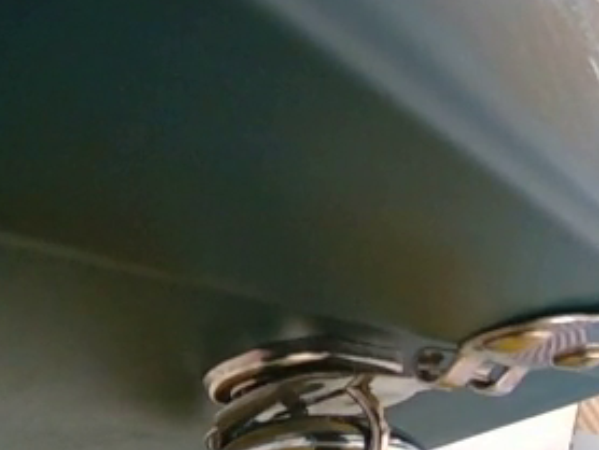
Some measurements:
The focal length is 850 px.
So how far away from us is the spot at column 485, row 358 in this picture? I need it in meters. 0.088 meters
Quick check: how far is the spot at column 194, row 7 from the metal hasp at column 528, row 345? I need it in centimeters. 6.0 centimeters
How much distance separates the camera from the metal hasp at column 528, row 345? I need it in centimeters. 8.6 centimeters
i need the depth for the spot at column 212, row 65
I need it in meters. 0.042 meters
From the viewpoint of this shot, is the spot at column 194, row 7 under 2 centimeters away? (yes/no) no
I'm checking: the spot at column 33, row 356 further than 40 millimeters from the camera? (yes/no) yes
